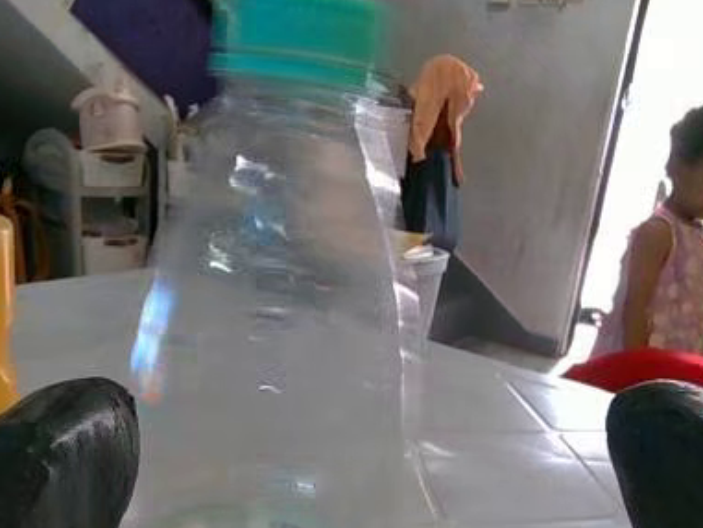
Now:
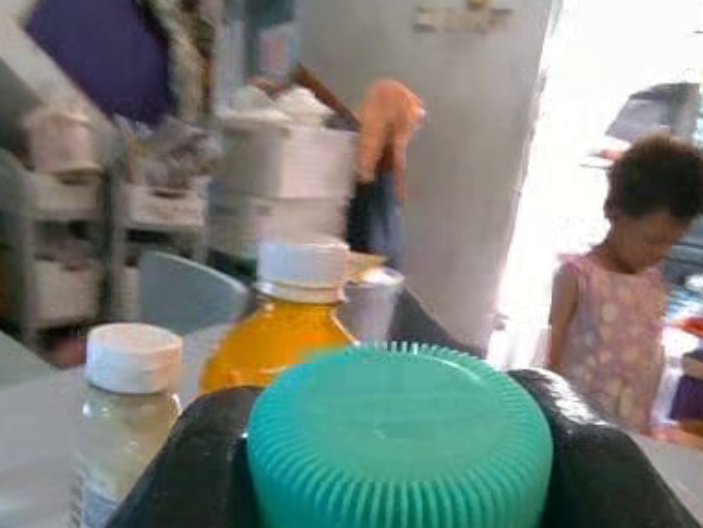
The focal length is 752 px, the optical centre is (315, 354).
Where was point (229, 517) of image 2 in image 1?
on the gripper
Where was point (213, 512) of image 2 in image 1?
on the gripper
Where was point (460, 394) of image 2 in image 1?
moved
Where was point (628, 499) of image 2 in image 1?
on the gripper
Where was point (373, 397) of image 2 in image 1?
out of view
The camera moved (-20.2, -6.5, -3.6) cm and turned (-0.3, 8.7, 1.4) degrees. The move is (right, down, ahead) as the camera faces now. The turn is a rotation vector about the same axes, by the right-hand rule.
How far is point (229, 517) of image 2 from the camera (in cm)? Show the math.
In image 1: it moves with the camera, so can't triangulate
Estimated depth ≈ 6.7 cm
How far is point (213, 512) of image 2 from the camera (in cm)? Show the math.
In image 1: it moves with the camera, so can't triangulate
Estimated depth ≈ 6.6 cm
